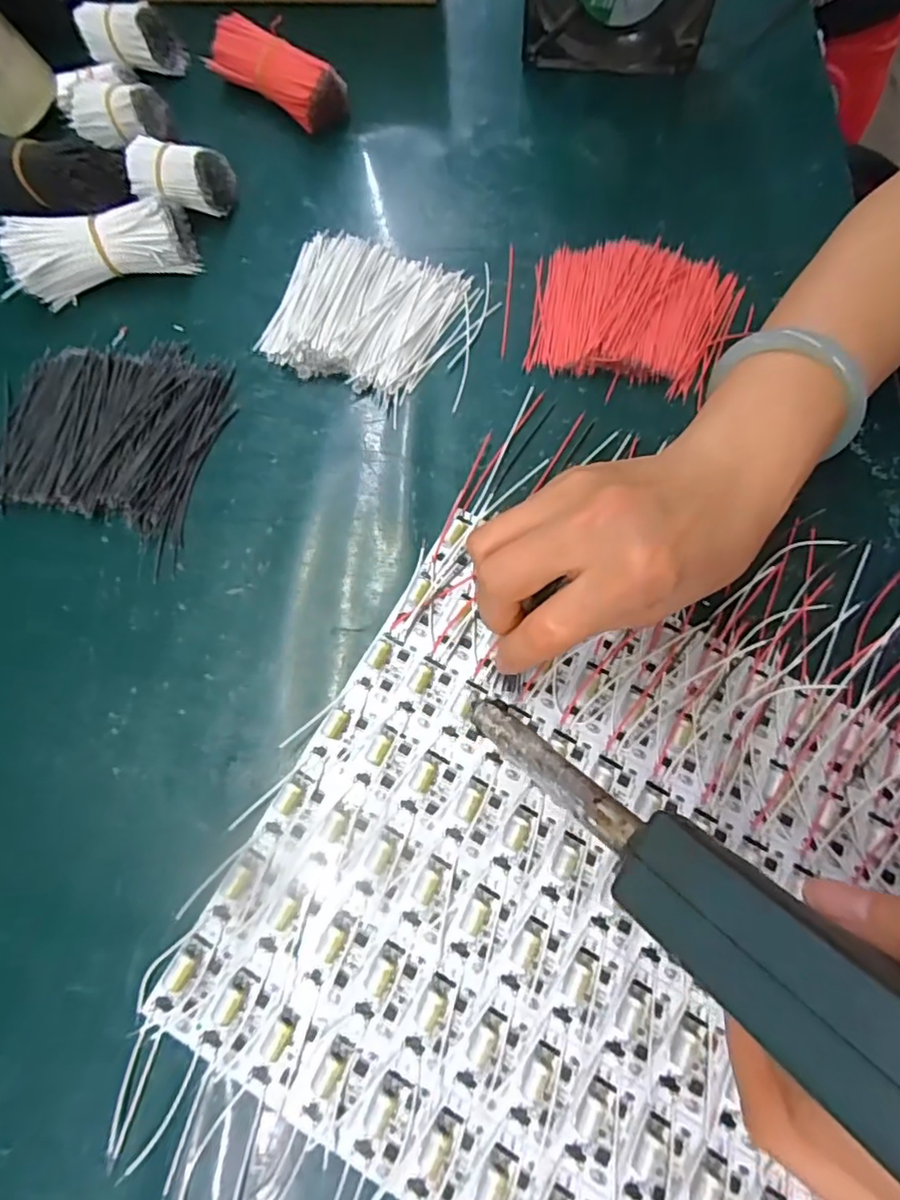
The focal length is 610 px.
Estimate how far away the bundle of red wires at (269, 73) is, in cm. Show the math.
Endpoints: (214, 29), (348, 116)
Real span ~ 10.3 cm
Apparent span = sqrt((348 - 214)**2 + (116 - 29)**2) = 160 px
Distance = focal length * real span / apparent span = 610 * 10.3 / 160 = 39.3 cm
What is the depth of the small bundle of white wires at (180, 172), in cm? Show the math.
Endpoints: (124, 161), (237, 189)
Real span ~ 6.9 cm
Apparent span = sqrt((237 - 124)**2 + (189 - 161)**2) = 116 px
Distance = focal length * real span / apparent span = 610 * 6.9 / 116 = 36.3 cm
